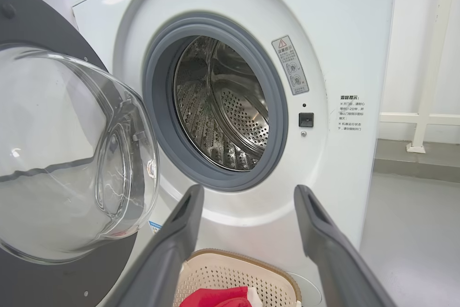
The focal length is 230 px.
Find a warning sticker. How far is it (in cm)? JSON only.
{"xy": [282, 44], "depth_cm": 32.6}
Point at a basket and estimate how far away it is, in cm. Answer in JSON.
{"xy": [216, 269], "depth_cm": 60.3}
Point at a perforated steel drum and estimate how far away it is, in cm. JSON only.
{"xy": [220, 102], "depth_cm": 87.0}
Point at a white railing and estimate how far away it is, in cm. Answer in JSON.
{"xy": [422, 119], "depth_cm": 101.7}
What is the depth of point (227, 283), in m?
0.60
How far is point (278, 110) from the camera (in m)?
0.37
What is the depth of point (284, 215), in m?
0.44
